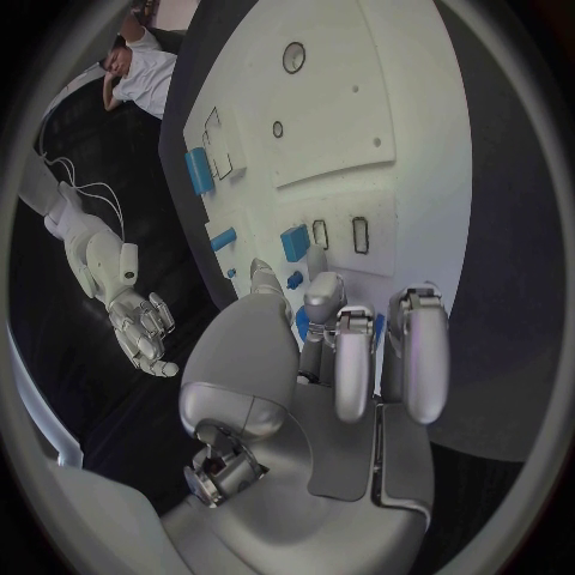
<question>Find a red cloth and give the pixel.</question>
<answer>not visible</answer>
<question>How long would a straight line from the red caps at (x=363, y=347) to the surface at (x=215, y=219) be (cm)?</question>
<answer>not in view</answer>
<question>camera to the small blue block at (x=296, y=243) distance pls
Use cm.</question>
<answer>13.6 centimeters</answer>
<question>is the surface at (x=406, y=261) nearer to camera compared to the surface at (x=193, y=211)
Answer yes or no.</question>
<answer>yes</answer>
